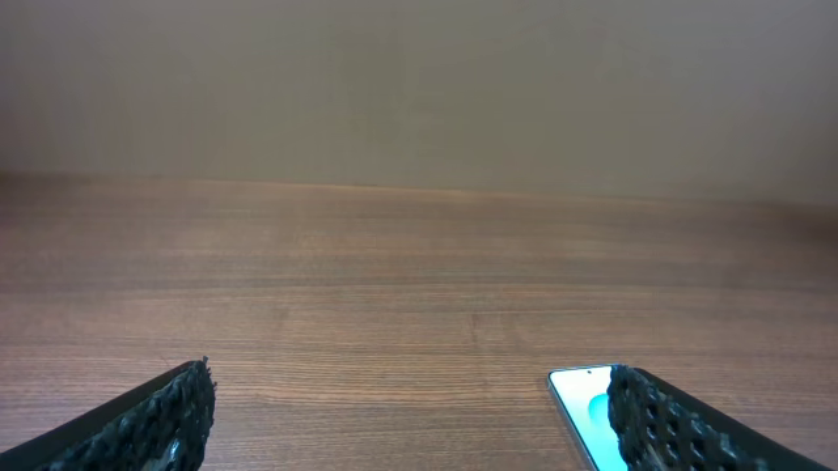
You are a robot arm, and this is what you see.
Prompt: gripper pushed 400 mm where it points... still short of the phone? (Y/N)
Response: N

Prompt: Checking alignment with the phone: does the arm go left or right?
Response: right

